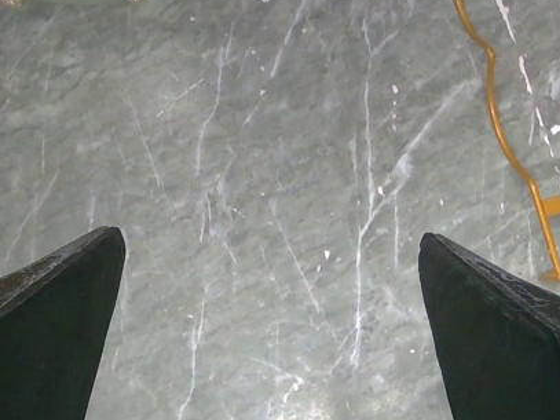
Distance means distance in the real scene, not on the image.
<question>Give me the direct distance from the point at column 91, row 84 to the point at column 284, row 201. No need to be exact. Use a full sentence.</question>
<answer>The segment joining the point at column 91, row 84 and the point at column 284, row 201 has a length of 0.20 m.</answer>
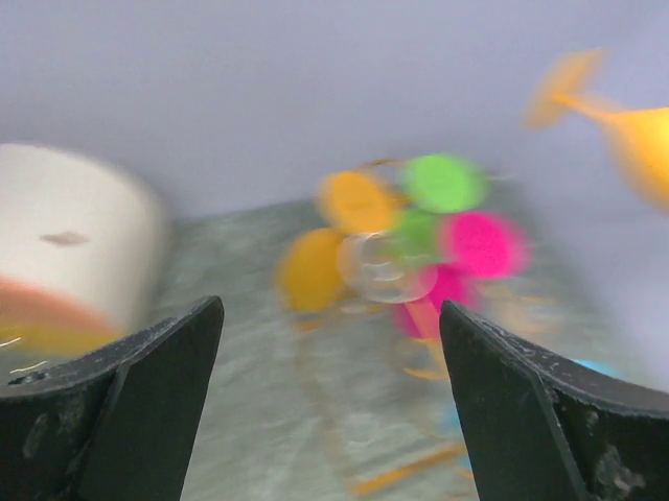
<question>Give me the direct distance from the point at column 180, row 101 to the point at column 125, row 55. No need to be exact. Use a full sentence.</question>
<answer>The segment joining the point at column 180, row 101 and the point at column 125, row 55 has a length of 0.09 m.</answer>
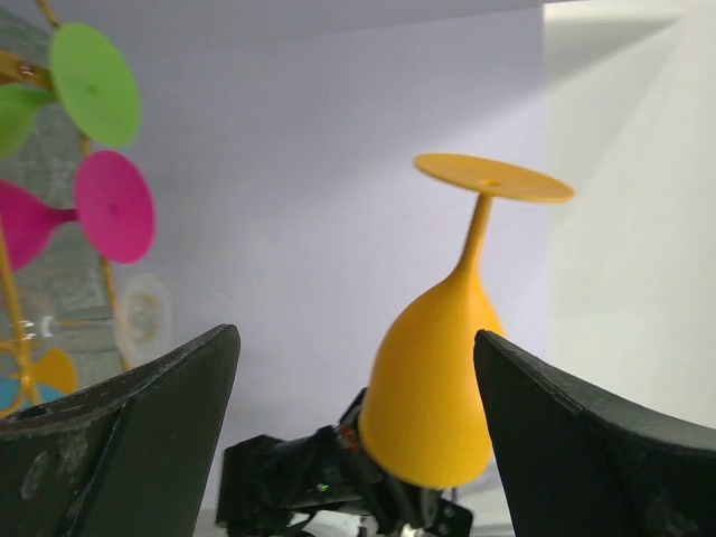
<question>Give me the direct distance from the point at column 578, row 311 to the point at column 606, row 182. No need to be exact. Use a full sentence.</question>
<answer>The segment joining the point at column 578, row 311 and the point at column 606, row 182 has a length of 0.29 m.</answer>
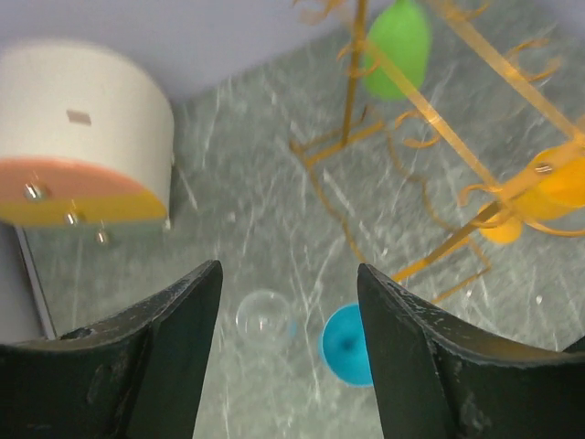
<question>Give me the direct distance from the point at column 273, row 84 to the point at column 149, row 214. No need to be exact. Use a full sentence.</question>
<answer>The segment joining the point at column 273, row 84 and the point at column 149, row 214 has a length of 0.37 m.</answer>
